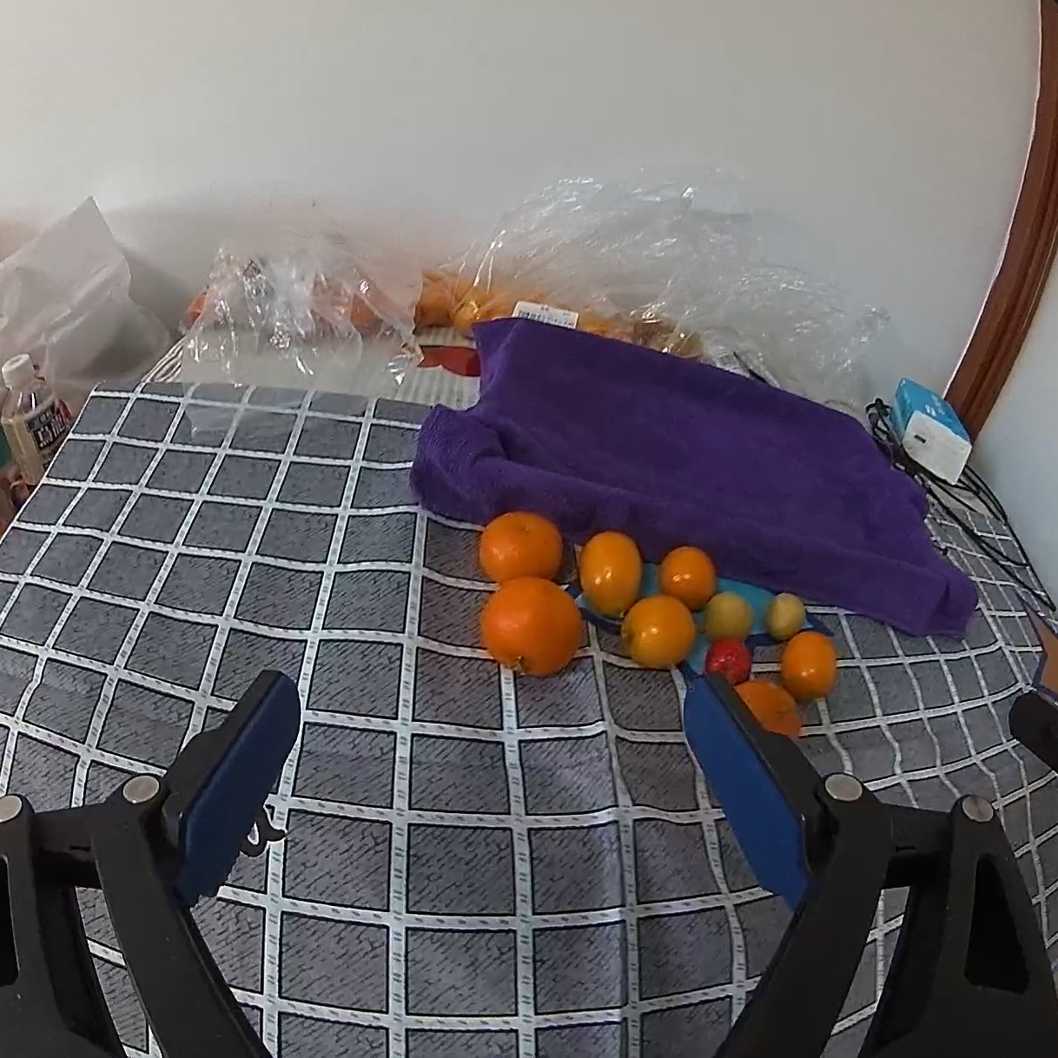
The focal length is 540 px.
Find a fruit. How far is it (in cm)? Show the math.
Position in the image: (654, 615)
Edge pixels: (642, 666), (675, 598)
Size in the image = sqrt((675 - 642)**2 + (666 - 598)**2) = 76 px
True size ~ 3.4 cm
Distance from the camera = focal length * true size / size in the image = 540 * 3.4 / 76 = 24.2 cm
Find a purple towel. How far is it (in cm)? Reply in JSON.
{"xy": [675, 458], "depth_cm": 35.9}
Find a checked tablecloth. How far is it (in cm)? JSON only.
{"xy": [242, 554], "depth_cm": 24.5}
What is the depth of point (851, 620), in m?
0.277
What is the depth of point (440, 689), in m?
0.211
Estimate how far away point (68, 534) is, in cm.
22.7
